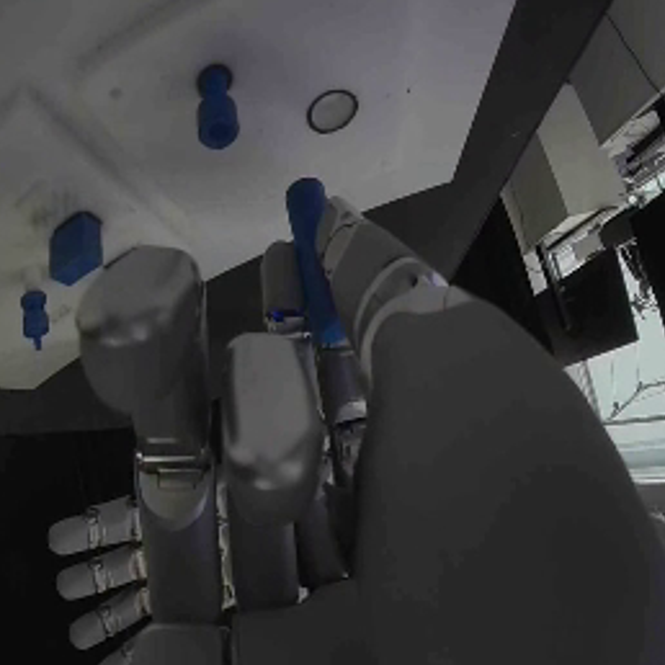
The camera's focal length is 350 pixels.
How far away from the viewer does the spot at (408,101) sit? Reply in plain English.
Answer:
Around 15.5 cm.
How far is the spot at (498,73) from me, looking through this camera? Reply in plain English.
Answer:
Roughly 15.1 cm from the viewpoint.
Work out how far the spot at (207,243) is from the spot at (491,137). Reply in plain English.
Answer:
About 19.0 cm, straight-line.
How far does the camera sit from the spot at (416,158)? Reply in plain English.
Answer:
I'd estimate 20.3 cm.
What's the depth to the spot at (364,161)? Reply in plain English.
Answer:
Approximately 18.4 cm.
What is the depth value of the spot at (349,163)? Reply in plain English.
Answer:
Looks like 18.0 cm.
